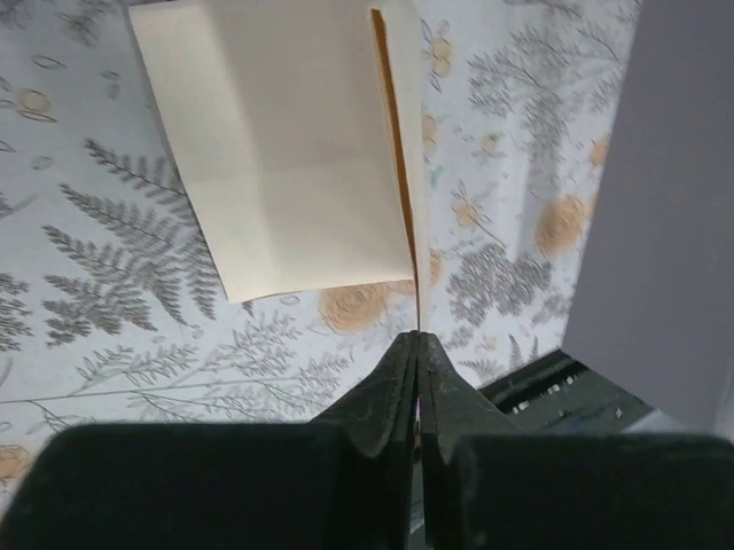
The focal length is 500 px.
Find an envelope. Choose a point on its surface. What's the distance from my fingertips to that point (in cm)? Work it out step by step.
Where the fingertips would meet: pixel (416, 342), depth ≈ 14.9 cm
Envelope: pixel (283, 77), depth ≈ 20.0 cm
Ahead = object depth - fingertip depth = 20.0 - 14.9 = 5.1 cm
Right of the fingertips ≈ -5.5 cm
Down from the fingertips ≈ -10.2 cm
Distance = √(ahead² + right² + down²) = √(5.1² + (-5.5)² + (-10.2)²) = 12.7 cm
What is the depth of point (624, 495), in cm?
3.1
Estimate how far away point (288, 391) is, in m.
0.279
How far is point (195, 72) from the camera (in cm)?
18.8
